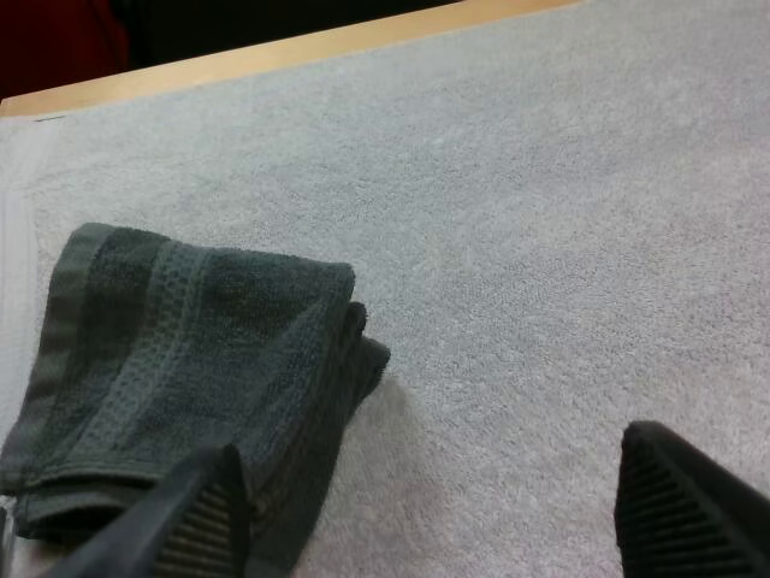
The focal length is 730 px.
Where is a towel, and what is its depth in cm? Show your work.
Position in the image: (181, 348)
Opposite edges: (32, 374), (344, 426)
Apparent size = sqrt((344 - 32)^2 + (426 - 374)^2) = 316 px
True size: about 14.9 cm
Depth = focal length * true size / apparent size = 730 * 14.9 / 316 = 34.4 cm
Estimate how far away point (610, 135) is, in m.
0.530
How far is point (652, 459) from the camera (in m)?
0.093
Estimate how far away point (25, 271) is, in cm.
50.1
